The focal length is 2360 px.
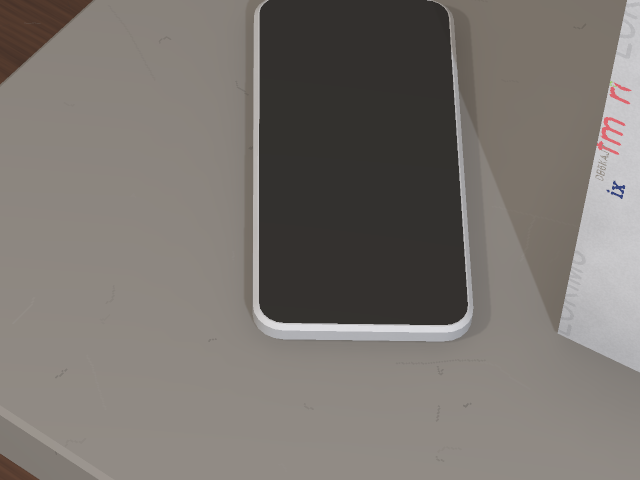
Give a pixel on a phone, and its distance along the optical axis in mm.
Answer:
(358,172), 827 mm

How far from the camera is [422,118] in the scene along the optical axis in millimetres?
844

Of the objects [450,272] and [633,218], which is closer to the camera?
[633,218]

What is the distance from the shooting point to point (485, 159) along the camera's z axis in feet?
2.77

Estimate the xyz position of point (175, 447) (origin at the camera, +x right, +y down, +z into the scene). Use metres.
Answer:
(-0.047, 0.067, 0.763)

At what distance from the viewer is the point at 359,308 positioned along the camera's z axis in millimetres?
790

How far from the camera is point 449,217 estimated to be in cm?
81.6

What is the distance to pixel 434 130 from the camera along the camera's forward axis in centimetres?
84.0

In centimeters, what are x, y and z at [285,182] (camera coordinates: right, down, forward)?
(-1.2, -2.0, 82.3)

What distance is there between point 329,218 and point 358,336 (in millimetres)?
48

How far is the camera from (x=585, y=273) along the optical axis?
0.77 metres

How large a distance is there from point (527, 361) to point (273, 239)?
9.6 cm

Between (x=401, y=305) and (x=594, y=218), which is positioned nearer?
(x=594, y=218)

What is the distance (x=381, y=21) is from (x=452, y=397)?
0.535ft

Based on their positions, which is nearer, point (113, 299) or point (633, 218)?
point (633, 218)

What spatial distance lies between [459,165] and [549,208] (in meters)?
0.04

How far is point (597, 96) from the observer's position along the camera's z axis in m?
0.86

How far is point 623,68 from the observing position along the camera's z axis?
68.9cm
